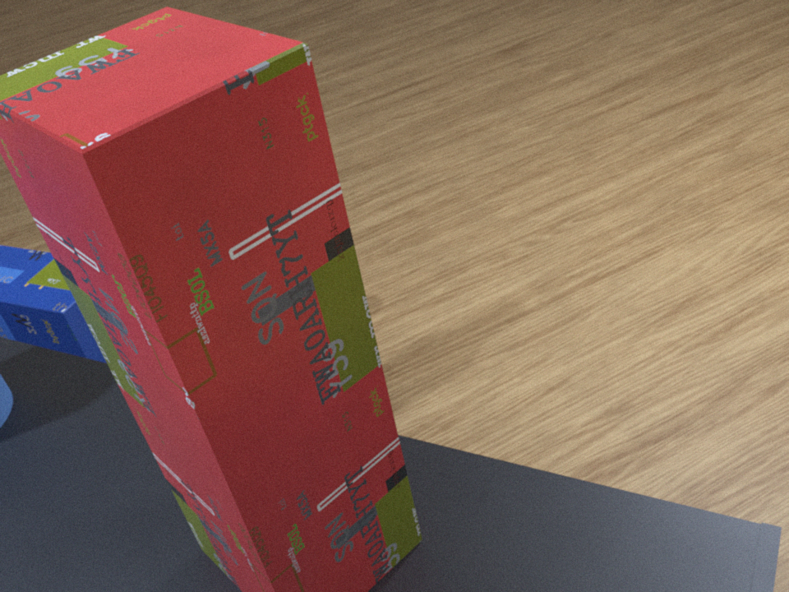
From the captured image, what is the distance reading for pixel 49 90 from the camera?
22.2 cm

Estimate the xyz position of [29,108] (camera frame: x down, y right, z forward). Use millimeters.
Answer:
(-49, -95, 214)

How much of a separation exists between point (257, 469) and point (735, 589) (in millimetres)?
190

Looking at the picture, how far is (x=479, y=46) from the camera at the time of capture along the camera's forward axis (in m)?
1.381

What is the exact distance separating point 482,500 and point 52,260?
43.1 cm

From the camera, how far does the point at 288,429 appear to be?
26.9 centimetres

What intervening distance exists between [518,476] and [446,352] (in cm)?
42.3

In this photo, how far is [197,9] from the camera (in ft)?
5.907

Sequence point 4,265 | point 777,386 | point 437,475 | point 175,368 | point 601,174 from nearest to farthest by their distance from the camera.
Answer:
point 175,368
point 437,475
point 4,265
point 777,386
point 601,174

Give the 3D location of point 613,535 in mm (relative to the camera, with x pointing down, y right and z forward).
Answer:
(100, 91, 342)

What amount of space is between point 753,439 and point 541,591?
0.401 meters

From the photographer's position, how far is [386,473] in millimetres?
317

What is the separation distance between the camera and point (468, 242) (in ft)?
3.070

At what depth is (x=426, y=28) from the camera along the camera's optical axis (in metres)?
1.487

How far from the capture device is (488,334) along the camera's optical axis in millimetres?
806

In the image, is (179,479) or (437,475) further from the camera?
(437,475)

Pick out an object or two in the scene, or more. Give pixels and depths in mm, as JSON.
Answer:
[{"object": "box", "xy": [221, 289], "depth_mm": 229}]

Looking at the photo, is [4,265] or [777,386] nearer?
[4,265]
